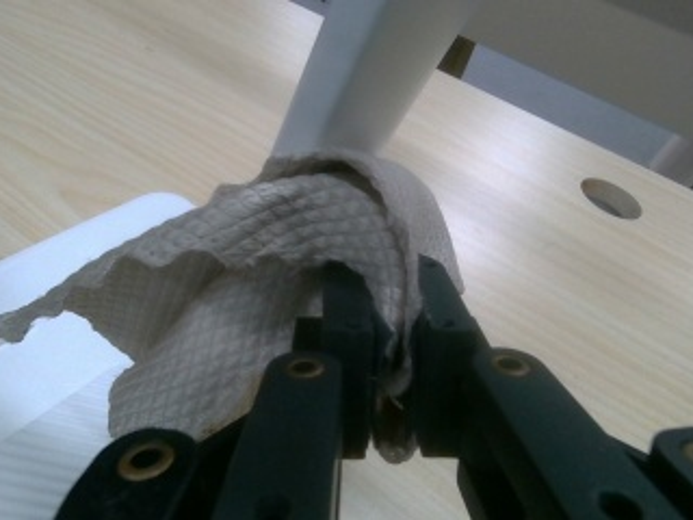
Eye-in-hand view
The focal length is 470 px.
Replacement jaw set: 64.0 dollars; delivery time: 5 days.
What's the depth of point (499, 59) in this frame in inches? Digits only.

90.3

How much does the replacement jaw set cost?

64.0 dollars

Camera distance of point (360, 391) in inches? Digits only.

3.0

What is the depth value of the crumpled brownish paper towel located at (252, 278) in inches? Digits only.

3.8

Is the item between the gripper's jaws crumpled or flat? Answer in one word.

Crumpled

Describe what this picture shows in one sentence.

A dark gripper holds a crumpled, textured greyish-brown paper towel above a light wood-grain surface, with a white object at the left and a pale post behind.

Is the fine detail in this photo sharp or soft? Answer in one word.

Soft

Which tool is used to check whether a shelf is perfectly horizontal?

A spirit level

